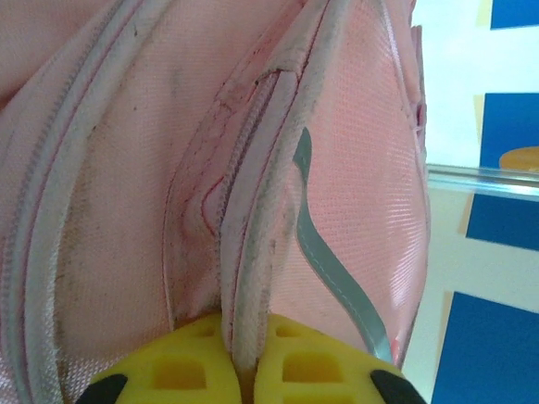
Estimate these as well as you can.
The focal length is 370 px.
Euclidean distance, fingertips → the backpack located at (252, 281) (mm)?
28mm

